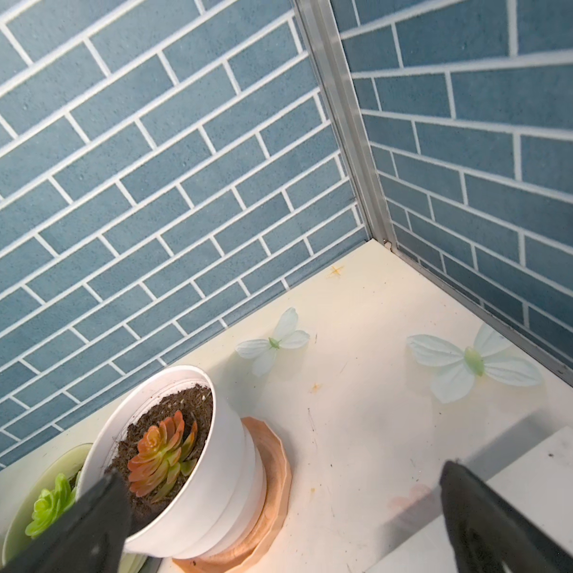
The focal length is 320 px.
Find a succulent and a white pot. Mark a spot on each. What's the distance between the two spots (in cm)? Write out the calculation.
Succulent: pixel (57, 500), depth: about 29.0 cm
White pot: pixel (212, 512), depth: about 23.1 cm
Gap across the image: about 15.5 cm
Depth gap = 29.0 - 23.1 = 5.9 cm
Distance = sqrt(gap across the image^2 + depth gap^2) = sqrt(15.5^2 + 5.9^2) = 16.6 cm
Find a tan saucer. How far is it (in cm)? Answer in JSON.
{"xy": [244, 552], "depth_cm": 27.9}
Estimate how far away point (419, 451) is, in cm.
27.6
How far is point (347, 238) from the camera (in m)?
0.551
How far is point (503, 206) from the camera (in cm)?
28.1
